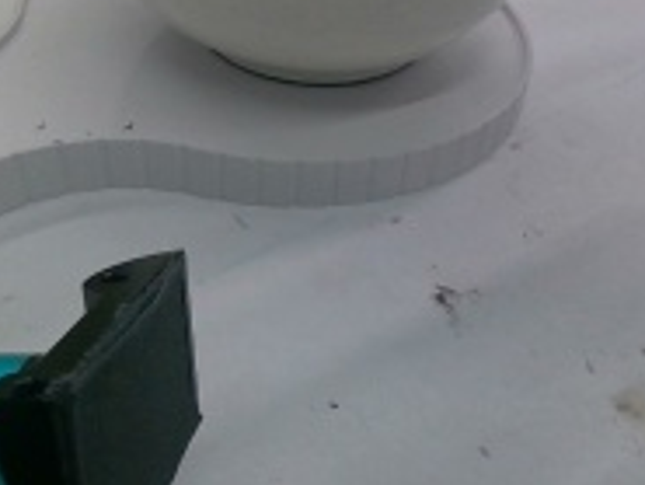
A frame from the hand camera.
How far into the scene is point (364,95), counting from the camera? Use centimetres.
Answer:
23.3
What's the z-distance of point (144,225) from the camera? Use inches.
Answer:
8.0
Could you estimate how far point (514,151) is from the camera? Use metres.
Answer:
0.240
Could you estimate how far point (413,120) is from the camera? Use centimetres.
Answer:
22.6
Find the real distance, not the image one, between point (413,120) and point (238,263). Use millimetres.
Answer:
71
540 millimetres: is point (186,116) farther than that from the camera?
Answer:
no
